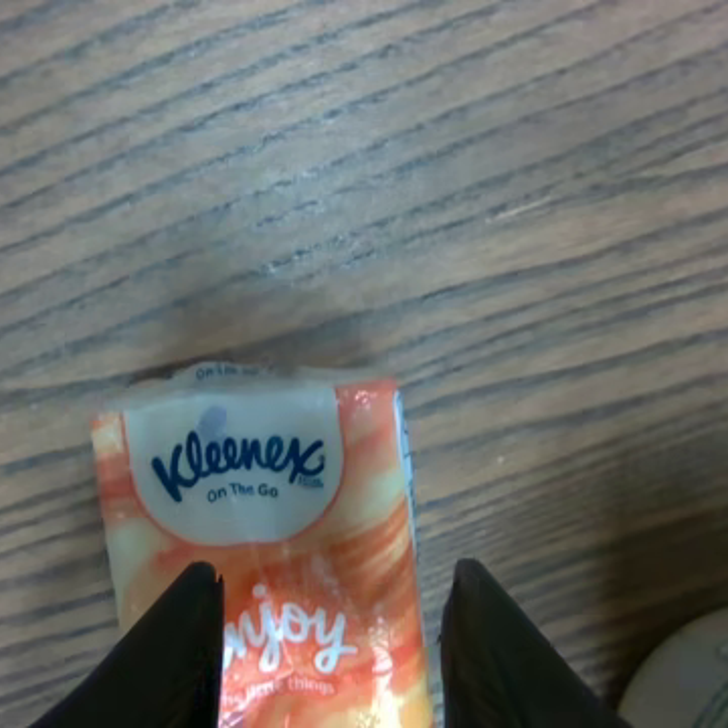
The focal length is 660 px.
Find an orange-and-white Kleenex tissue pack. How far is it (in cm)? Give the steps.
Location: (249, 453)
Opposite edges: (109, 562), (414, 537)
Size in the image = √((414 - 109)² + (562 - 537)²) = 306 px
Physical size ≈ 5.1 cm
Depth = focal length × physical size / size in the image = 660 × 5.1 / 306 = 11.0 cm
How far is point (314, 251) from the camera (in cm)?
13.2
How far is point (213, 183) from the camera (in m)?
0.13
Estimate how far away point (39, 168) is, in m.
0.13
